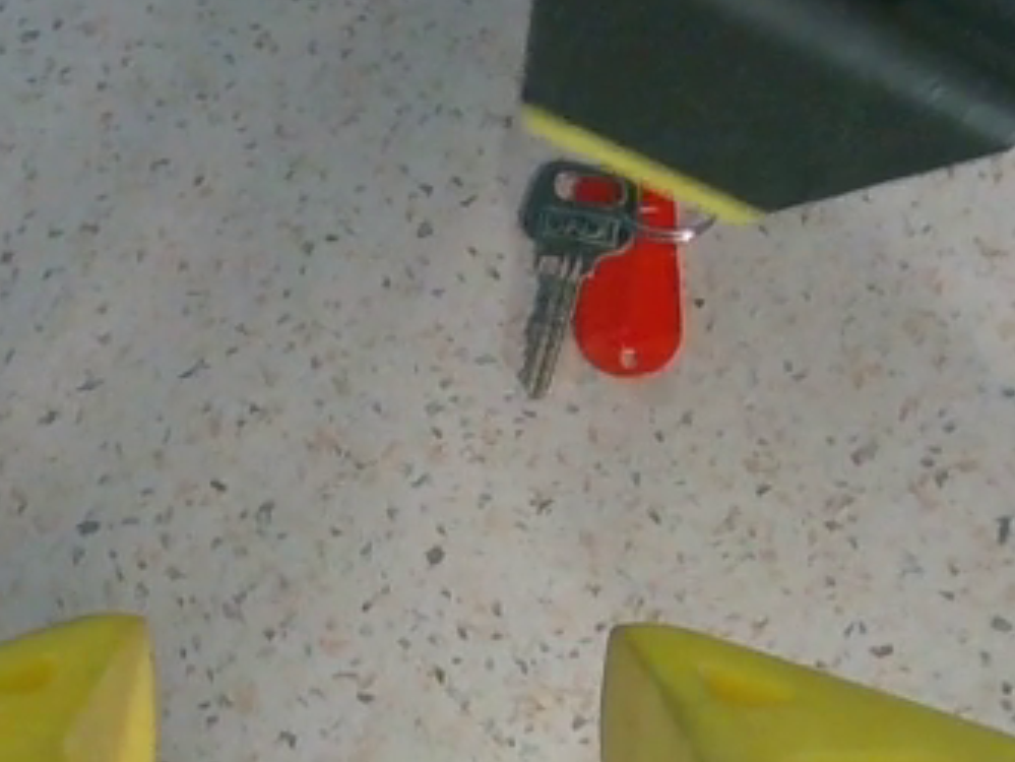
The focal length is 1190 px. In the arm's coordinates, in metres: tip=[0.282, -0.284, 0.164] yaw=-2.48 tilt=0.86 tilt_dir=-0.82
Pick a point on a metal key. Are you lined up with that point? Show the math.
Metal key: at (571, 233)
Spot straight below the gripper: (464, 708)
Error right in the picture ≈ 0.026 m
Error up in the picture ≈ 0.097 m
Picture right, in the arm's axes = (cos(yaw), sin(yaw)) = (cos(-2.48), sin(-2.48)) = (-0.789, -0.614)
Picture up, in the arm's axes = (-sin(yaw), cos(yaw)) = (0.614, -0.789)
Move = error right * picture right + error up * picture up = 0.026 * (-0.789, -0.614) + 0.097 * (0.614, -0.789) = (0.039, -0.092) m
Target = tip + move = (0.282, -0.284) + (0.039, -0.092) = (0.321, -0.376) m
Length of the move = sqrt(0.039^2 + (-0.092)^2) = 0.100 m
Lined up (within 0.02 m)? 0.100 >= 0.02, so no
